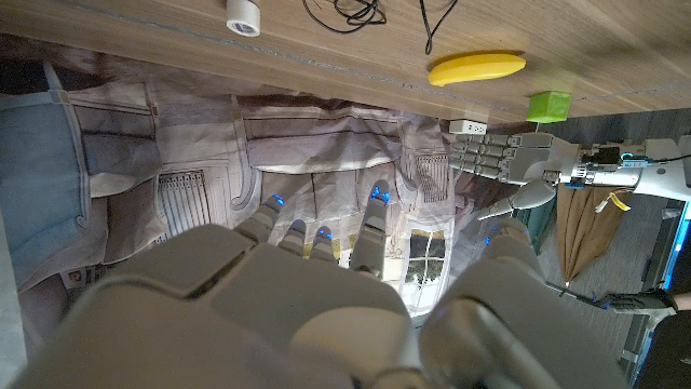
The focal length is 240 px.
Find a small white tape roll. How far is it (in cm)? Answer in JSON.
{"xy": [243, 16], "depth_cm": 30.4}
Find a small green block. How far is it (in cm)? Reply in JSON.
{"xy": [553, 104], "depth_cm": 54.9}
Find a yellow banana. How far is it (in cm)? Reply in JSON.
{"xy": [475, 69], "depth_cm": 39.4}
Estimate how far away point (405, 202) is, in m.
0.960
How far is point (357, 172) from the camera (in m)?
0.880
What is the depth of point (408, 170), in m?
0.947
